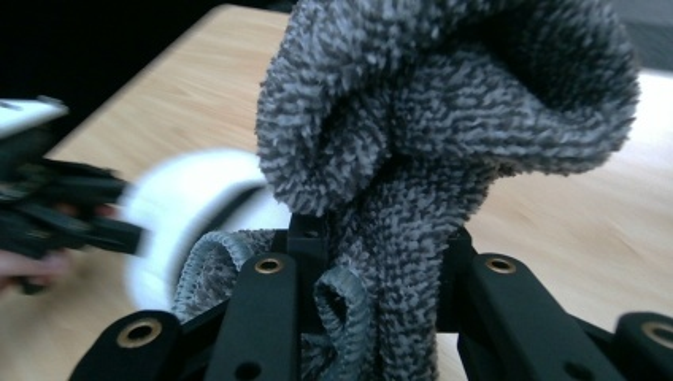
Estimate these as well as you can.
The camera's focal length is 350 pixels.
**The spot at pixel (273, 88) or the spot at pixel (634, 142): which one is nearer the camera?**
Should be the spot at pixel (273, 88).

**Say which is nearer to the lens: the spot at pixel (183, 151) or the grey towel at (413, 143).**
The grey towel at (413, 143), by the look of it.

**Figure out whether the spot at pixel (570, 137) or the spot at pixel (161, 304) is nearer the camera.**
That's the spot at pixel (570, 137).

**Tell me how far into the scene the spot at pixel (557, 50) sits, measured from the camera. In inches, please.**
Depth: 2.3 in.

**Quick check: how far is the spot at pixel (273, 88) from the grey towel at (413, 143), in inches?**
About 1.2 in, straight-line.

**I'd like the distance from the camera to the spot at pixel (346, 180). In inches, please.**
I'd estimate 2.9 in.

